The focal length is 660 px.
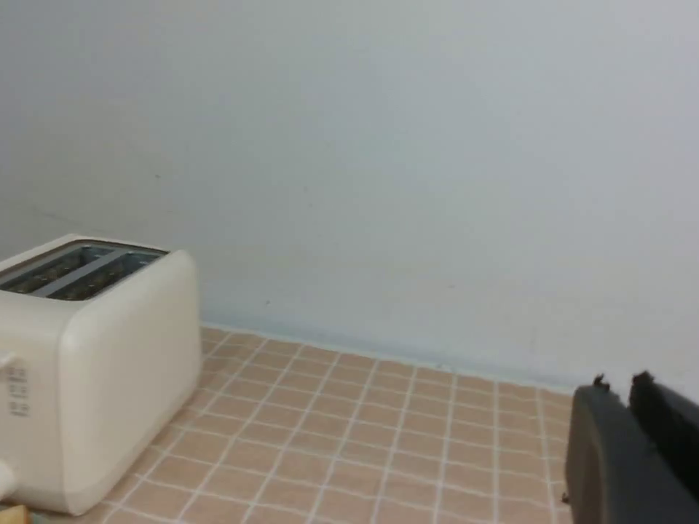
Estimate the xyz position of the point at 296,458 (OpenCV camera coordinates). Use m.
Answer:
(-0.050, 0.185, 0.620)

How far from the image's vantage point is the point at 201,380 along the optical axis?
757 mm

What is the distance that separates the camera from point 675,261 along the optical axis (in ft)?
2.454

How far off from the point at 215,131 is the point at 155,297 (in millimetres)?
336

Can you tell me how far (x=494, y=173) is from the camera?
76.5 centimetres

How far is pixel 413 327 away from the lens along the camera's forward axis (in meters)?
0.841

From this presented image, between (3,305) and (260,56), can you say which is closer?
(3,305)

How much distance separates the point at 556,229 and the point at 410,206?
0.173m

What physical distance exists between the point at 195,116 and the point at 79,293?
0.370 metres

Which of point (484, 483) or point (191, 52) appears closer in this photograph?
point (484, 483)

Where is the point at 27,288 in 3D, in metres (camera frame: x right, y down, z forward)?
(-0.243, 0.020, 0.505)

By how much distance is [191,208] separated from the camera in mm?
863

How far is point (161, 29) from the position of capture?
31.74 inches

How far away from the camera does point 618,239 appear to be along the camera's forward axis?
2.476 ft

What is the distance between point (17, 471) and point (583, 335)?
612mm

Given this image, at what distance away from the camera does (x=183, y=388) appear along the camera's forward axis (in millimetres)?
641

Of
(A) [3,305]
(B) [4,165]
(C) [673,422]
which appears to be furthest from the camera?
(B) [4,165]

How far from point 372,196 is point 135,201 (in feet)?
1.042

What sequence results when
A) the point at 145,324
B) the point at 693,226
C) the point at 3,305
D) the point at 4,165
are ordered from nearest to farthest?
the point at 3,305 < the point at 145,324 < the point at 693,226 < the point at 4,165

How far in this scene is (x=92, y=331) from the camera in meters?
0.465

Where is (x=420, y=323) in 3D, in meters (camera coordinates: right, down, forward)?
(0.090, 0.079, 0.837)

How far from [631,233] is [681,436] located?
717 mm

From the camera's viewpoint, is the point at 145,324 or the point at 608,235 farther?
the point at 608,235
